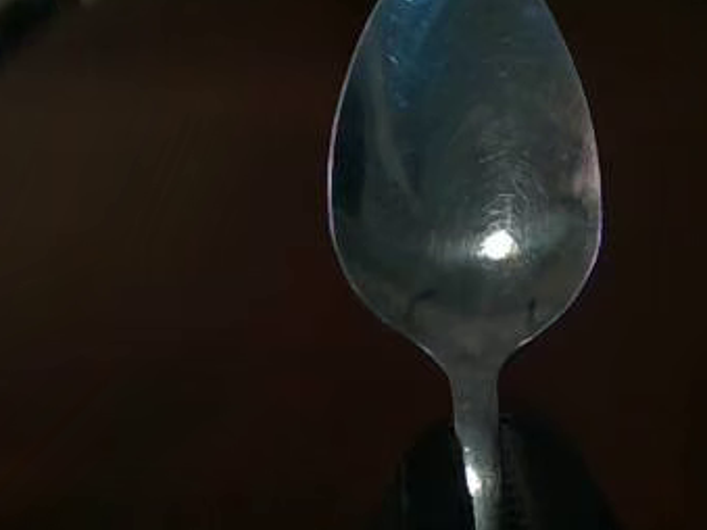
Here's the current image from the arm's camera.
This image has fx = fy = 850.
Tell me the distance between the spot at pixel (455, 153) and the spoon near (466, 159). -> Roughly 0.2cm.
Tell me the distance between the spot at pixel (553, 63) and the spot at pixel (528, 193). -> Roughly 2.5cm.
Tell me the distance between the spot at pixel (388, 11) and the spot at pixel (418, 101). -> Roughly 1.6cm.
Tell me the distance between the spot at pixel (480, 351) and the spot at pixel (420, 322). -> Roughly 1.0cm.
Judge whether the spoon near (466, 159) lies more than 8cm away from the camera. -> Yes.
